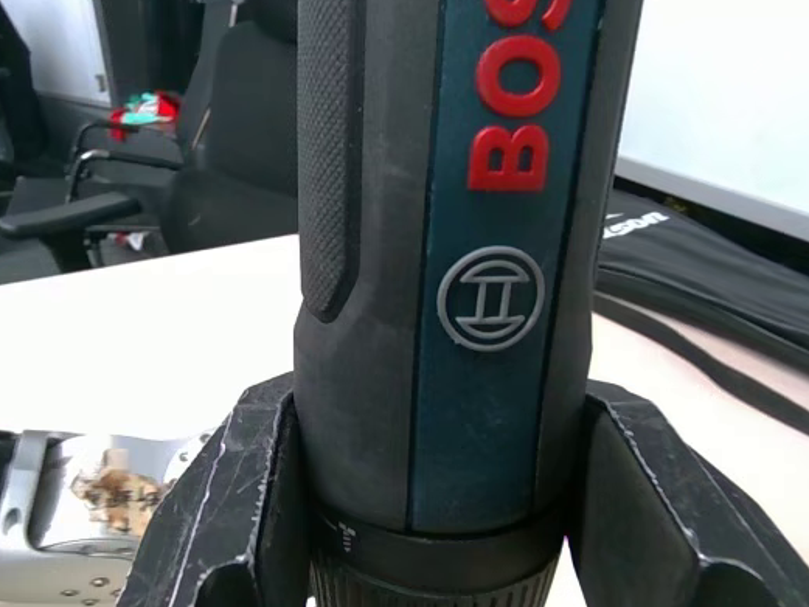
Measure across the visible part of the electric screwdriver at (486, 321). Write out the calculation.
True size ~ 3.3 cm
Endpoints: (299, 319), (589, 323)
Size in pixels = sqrt((589 - 299)**2 + (323 - 319)**2) = 290 px
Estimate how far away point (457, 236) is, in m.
0.062
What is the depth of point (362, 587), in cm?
7.8
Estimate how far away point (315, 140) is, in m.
0.065
